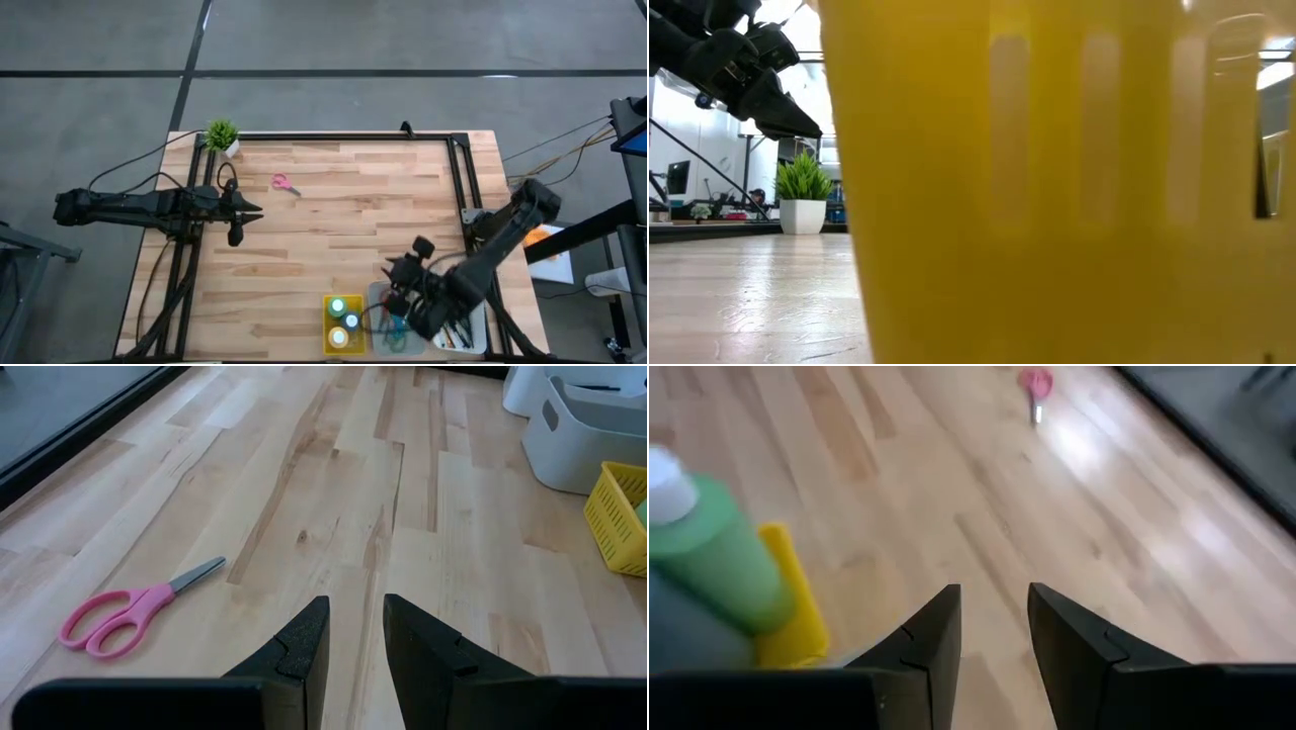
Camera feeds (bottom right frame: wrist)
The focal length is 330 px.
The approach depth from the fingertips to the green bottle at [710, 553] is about 4.9 centimetres.
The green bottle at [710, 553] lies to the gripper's left.
